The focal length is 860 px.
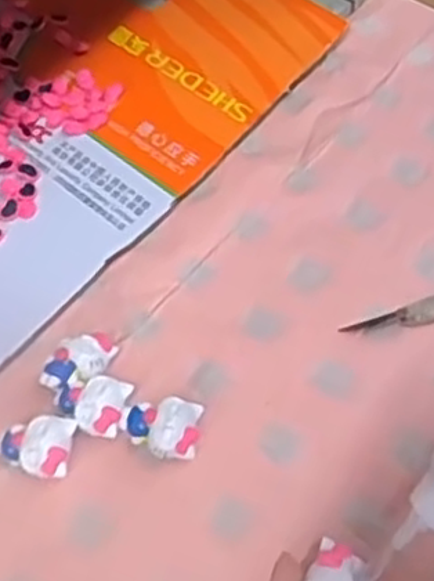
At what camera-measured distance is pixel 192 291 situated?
0.445 m

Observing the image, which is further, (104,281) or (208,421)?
(104,281)

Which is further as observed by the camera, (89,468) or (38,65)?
(38,65)

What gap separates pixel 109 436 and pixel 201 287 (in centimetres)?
8.8

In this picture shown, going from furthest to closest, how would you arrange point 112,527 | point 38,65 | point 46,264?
point 38,65 → point 46,264 → point 112,527

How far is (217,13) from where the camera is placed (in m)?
0.518

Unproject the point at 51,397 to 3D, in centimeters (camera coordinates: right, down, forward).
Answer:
(-7.5, 4.8, 41.4)

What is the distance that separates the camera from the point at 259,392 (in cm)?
42.0

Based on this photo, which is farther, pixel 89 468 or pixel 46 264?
pixel 46 264

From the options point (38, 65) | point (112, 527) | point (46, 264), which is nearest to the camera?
point (112, 527)

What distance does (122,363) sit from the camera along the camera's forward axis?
427 mm

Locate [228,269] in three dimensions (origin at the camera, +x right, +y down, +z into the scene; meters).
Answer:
(0.006, -0.011, 0.448)

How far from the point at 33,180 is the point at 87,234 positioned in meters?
0.046

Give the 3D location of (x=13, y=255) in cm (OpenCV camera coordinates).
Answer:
(-10.2, -1.9, 44.6)

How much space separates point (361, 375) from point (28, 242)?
0.591 feet

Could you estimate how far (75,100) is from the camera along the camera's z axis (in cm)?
49.0

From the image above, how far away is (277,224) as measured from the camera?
1.504 ft

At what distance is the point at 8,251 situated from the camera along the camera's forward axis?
17.60 inches

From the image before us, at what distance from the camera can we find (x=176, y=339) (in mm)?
432

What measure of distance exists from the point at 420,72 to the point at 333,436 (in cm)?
23.1

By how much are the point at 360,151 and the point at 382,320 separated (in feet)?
0.350

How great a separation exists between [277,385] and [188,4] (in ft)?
0.821

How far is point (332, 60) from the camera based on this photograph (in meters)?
0.517
